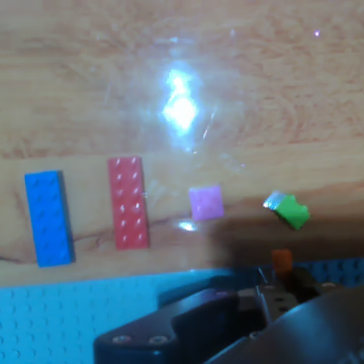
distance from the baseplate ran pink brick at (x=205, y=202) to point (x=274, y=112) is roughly 0.060 meters
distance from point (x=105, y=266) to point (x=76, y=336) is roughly 0.039 meters
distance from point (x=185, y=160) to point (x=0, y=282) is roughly 0.116 meters
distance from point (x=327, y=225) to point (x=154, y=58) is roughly 0.127 meters
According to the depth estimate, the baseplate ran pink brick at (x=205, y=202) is 0.233 meters from the camera.
